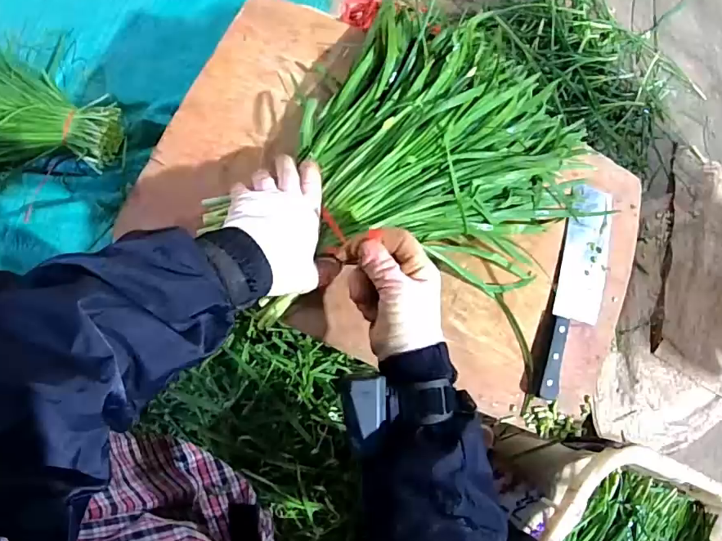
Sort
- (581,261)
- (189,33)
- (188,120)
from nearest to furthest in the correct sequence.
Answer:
(188,120), (581,261), (189,33)

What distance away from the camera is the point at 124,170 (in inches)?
30.28

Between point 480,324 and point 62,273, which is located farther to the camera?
point 480,324

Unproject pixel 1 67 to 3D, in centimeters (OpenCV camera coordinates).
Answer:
(-67.8, -37.6, 71.9)

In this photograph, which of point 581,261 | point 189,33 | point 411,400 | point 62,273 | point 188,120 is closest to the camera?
point 62,273

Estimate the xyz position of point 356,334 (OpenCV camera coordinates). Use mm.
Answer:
(-4, 69, 541)

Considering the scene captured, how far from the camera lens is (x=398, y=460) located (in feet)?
1.195

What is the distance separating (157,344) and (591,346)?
51.5 centimetres

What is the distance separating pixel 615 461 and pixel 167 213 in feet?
1.935

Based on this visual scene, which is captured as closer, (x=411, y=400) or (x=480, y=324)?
(x=411, y=400)

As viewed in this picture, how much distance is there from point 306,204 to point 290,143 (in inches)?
4.89

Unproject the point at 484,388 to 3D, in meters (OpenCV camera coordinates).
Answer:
(0.143, 0.136, 0.555)

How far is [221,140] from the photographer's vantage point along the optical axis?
535mm

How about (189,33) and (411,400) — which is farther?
(189,33)

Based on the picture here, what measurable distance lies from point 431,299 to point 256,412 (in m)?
0.354

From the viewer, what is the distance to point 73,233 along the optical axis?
751 mm

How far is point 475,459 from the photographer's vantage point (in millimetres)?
370

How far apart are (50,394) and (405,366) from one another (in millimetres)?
275

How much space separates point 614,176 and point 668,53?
2.488ft

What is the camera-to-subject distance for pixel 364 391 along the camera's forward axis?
388 mm

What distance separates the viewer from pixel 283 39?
22.16 inches

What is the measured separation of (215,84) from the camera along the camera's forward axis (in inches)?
21.06

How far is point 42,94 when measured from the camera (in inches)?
28.37
